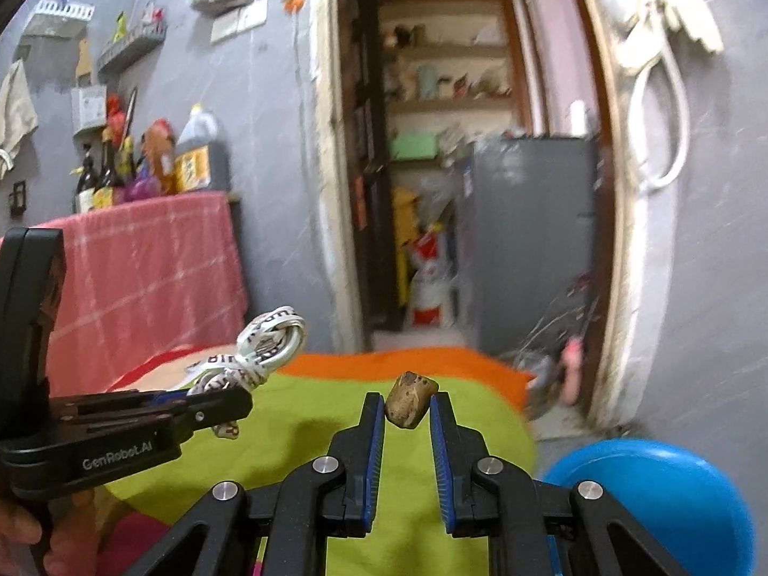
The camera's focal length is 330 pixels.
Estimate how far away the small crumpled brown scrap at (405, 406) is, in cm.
13.0
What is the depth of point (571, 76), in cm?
101.2
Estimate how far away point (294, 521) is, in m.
0.055
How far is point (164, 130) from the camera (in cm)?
57.7
